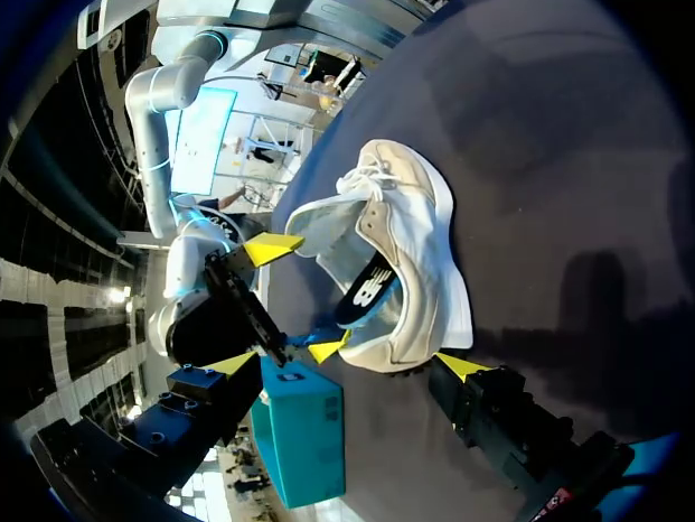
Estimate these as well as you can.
Operator: Which would the camera see as farther away: pixel (354, 121) or pixel (302, 134)?
Robot: pixel (302, 134)
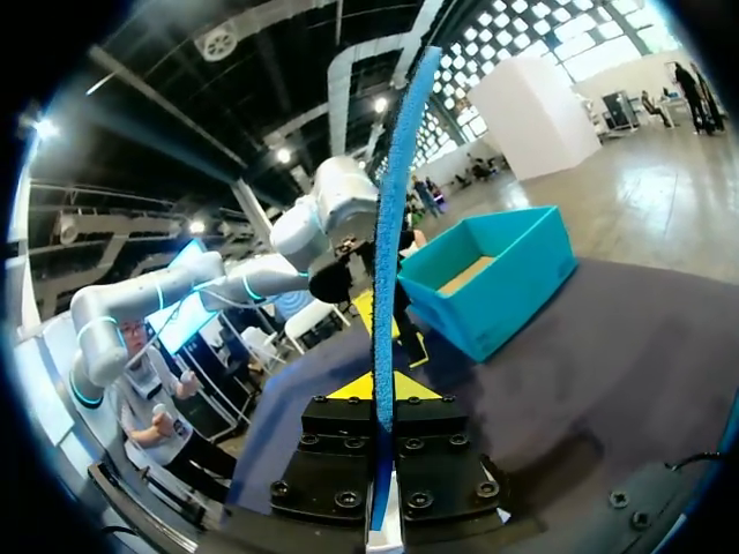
Operator: Which would the camera see as farther away: pixel (419, 96) or pixel (540, 127)?
Robot: pixel (540, 127)
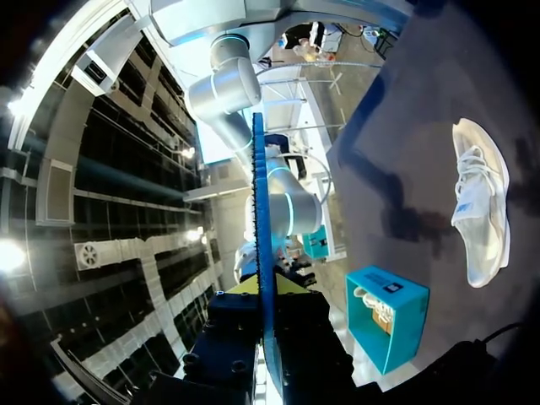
Operator: Which would the camera see as farther away: pixel (369, 217) or pixel (393, 328)?
Robot: pixel (369, 217)
